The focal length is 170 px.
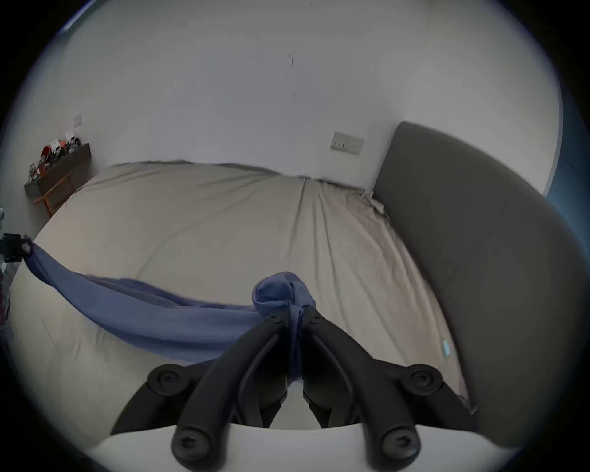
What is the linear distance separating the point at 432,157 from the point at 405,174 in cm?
18.6

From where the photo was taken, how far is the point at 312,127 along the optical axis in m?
0.80

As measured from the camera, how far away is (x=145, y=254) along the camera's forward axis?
15.28 inches

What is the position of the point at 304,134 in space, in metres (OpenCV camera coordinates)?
(0.054, -0.541, 0.822)

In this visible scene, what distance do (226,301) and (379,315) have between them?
0.39 m

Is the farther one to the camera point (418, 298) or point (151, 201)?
point (151, 201)

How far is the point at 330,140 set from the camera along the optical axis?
2.771ft

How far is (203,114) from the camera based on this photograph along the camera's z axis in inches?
27.67

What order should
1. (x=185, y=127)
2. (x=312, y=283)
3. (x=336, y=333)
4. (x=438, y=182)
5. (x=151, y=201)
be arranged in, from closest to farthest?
(x=336, y=333), (x=312, y=283), (x=438, y=182), (x=151, y=201), (x=185, y=127)

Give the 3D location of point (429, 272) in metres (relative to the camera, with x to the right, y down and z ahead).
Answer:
(0.496, 0.131, 0.512)

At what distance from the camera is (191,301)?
33.7 cm

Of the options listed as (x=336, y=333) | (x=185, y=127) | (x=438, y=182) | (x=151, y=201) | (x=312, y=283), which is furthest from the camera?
(x=185, y=127)

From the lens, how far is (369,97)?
66.6 centimetres

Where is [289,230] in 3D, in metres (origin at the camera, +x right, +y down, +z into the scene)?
(-0.019, -0.019, 0.590)

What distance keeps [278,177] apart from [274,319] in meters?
0.91

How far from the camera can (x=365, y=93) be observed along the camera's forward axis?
65.5 cm

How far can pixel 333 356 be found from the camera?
0.06 meters

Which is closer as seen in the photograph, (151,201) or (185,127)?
(151,201)

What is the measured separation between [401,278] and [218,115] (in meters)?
1.11

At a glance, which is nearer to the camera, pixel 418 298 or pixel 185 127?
pixel 418 298

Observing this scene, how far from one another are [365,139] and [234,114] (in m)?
0.72

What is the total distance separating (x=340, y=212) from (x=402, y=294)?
434 millimetres

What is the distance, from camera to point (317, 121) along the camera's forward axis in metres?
0.78
